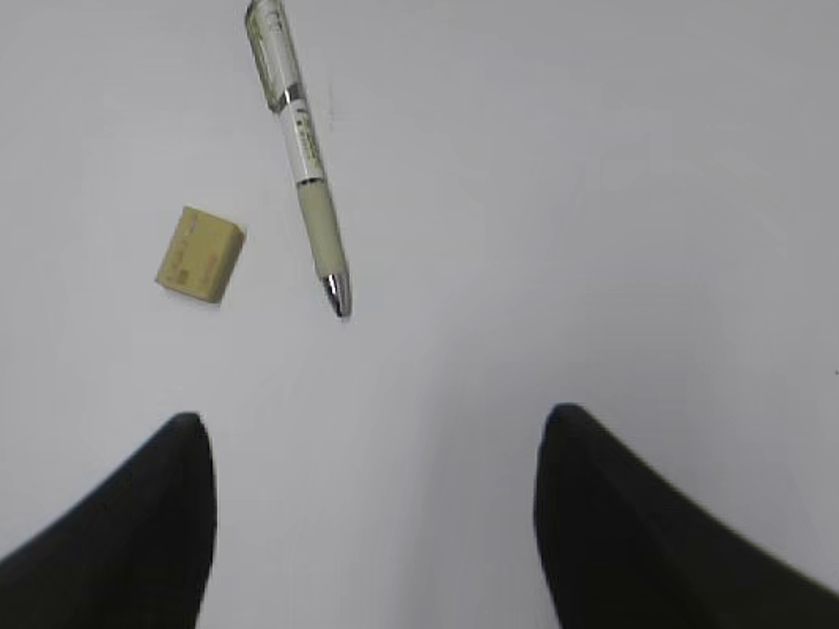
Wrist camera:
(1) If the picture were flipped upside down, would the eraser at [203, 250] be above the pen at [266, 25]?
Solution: yes
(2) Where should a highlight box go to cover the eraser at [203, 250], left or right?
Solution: left
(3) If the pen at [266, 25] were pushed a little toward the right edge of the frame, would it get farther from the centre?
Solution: no
